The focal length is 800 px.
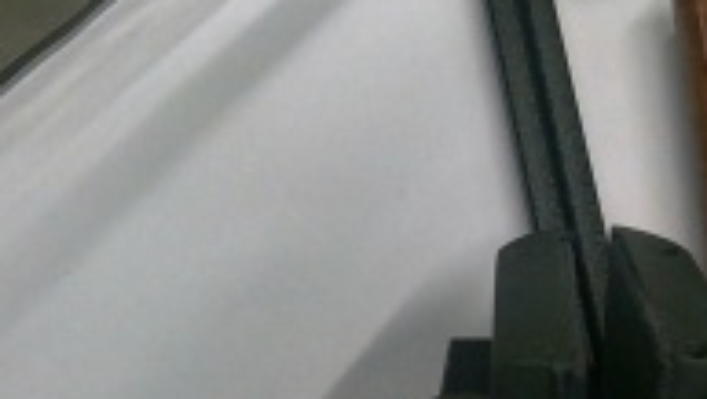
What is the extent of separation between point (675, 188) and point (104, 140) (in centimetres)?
9.1

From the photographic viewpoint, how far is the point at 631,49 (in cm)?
13.7

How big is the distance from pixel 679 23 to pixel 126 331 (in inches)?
3.91

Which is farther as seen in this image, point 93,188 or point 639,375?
point 93,188

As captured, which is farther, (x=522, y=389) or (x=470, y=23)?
(x=470, y=23)

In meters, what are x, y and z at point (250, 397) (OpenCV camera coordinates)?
(-0.014, 0.028, 0.114)

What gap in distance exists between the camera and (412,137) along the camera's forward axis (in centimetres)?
13.1

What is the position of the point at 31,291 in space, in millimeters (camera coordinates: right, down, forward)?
(-45, 13, 124)

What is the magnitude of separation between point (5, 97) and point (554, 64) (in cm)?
8.8

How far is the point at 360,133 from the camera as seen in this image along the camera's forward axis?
0.433 feet

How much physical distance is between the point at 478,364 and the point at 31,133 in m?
0.085

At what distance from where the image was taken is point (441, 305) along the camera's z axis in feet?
0.387

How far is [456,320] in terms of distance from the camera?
11.7 cm

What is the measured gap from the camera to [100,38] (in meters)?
0.143

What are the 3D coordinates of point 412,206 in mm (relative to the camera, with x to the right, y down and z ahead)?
(10, 1, 126)

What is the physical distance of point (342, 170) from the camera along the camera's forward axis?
5.09 inches

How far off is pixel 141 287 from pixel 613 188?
7.4 cm

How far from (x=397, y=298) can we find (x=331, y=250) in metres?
0.013

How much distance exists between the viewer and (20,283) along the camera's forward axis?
12.4 cm

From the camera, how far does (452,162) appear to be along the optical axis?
0.422ft
